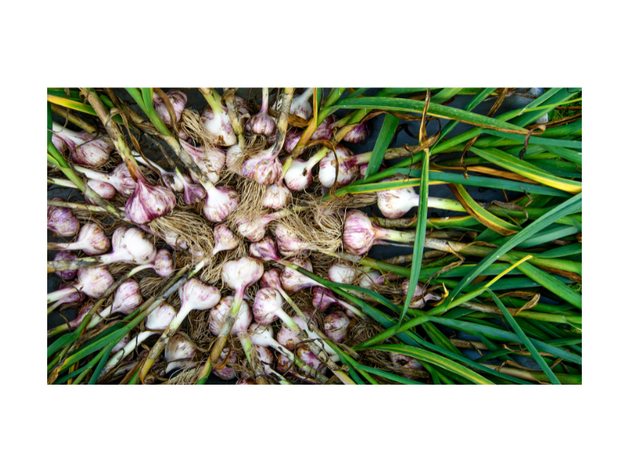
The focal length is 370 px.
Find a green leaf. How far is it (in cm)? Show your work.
Location: (382, 144)
Opposite edges: (365, 177), (393, 116)
Apparent size = √((393 - 365)² + (177 - 116)²) = 67 px
True size ≈ 7.4 cm
Depth = focal length · true size / apparent size = 370 · 7.4 / 67 = 40.9 cm
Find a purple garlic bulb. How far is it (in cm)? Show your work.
Location: (62, 220)
Opposite edges: (51, 198), (73, 235)
Apparent size = √((73 - 51)² + (235 - 198)²) = 43 px
True size ≈ 5.3 cm
Depth = focal length · true size / apparent size = 370 · 5.3 / 43 = 45.6 cm
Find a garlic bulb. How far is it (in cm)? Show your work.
Location: (86, 284)
Opposite edges: (47, 297), (111, 275)
Apparent size = √((111 - 47)² + (297 - 275)²) = 68 px
True size ≈ 8.3 cm
Depth = focal length · true size / apparent size = 370 · 8.3 / 68 = 45.2 cm
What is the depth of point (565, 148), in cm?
39.9
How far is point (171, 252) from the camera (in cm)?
47.7
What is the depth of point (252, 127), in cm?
43.9
